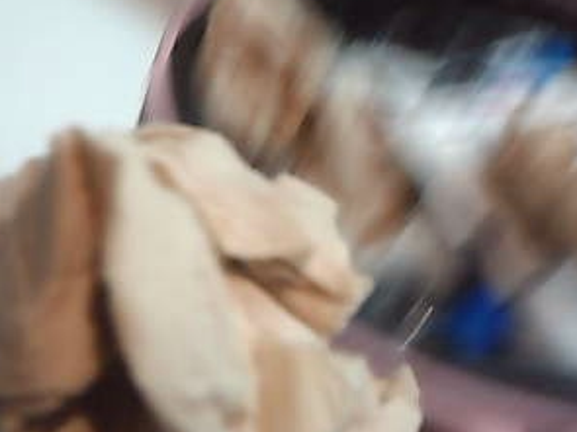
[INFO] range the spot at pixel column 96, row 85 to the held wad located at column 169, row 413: 27 inches.
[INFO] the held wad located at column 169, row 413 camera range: 3 inches.
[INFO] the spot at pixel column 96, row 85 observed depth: 29 inches.
